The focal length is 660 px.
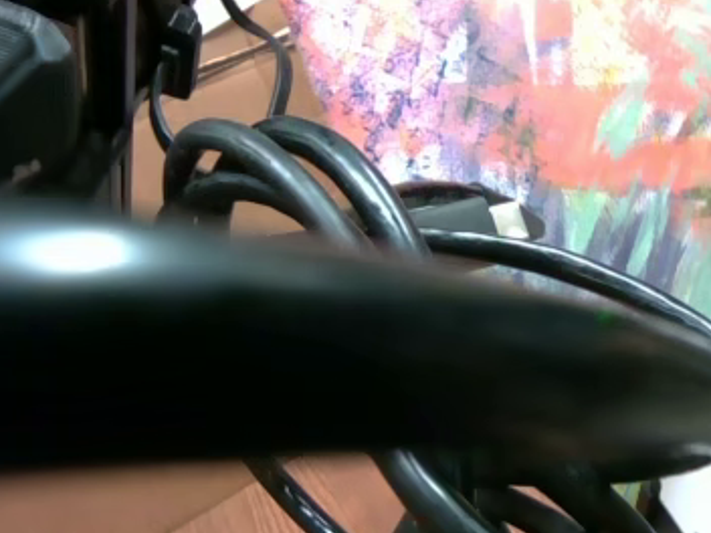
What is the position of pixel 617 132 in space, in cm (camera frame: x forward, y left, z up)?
(90.5, -37.4, 19.4)

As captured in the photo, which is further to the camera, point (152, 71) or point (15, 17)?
point (152, 71)

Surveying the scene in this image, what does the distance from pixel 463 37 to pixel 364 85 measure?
14.1cm

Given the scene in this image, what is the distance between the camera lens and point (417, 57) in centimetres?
79.4

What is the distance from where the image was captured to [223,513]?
0.774 meters

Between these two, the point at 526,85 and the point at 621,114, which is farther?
the point at 621,114

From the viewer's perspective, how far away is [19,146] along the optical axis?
0.332 feet

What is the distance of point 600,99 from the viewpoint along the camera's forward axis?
885 millimetres

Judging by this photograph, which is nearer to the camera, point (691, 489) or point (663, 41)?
point (691, 489)

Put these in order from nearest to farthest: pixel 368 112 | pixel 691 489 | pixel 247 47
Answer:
pixel 691 489
pixel 247 47
pixel 368 112

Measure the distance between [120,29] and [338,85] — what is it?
0.673 meters

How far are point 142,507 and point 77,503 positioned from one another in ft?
0.212

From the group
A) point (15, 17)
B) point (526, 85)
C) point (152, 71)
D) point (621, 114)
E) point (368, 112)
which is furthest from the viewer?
point (621, 114)

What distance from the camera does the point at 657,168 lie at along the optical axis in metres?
0.943

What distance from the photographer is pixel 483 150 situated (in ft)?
2.768

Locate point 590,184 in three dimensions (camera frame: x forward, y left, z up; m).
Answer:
(0.908, -0.337, 0.118)

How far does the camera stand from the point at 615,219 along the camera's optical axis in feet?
3.063

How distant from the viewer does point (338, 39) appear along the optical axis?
0.764m

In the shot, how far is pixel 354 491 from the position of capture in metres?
0.704

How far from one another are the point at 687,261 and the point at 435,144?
497 millimetres

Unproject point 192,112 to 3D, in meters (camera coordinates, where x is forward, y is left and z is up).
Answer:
(0.704, 0.159, 0.154)

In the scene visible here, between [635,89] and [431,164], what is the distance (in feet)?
1.108

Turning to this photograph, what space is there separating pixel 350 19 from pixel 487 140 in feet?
0.733
